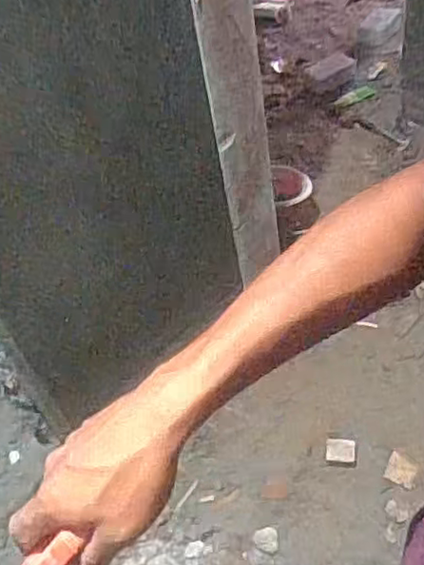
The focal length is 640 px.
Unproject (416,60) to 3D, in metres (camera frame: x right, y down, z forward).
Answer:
(0.808, -0.873, 2.506)

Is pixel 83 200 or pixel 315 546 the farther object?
pixel 315 546

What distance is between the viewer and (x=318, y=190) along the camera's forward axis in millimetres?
2306

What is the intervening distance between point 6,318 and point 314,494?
84.6 centimetres

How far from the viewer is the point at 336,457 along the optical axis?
5.211 ft

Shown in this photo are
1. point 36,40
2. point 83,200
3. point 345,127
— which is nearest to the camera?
point 36,40

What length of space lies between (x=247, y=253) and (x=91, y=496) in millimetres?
1566

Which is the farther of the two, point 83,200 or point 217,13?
point 217,13

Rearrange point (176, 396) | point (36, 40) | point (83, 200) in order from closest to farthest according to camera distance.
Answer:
point (176, 396), point (36, 40), point (83, 200)

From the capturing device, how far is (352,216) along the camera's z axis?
41.1cm

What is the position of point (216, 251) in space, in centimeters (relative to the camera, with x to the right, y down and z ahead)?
(1.1, -7.4, 155.0)

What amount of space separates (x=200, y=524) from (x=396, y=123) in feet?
6.269

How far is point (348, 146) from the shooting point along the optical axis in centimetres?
262.4

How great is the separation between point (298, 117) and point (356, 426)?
5.196 ft

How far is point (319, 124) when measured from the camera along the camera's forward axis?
2.787 meters

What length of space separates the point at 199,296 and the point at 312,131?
144.7 cm

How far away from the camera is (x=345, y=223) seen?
1.345ft

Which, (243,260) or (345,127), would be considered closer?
(243,260)

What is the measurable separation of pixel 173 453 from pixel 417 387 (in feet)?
4.844

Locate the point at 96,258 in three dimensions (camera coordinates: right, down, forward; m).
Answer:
(-0.251, -0.052, 1.397)

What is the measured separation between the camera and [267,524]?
1.514 m

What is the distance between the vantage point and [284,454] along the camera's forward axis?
1641mm

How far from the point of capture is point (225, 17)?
4.834 feet
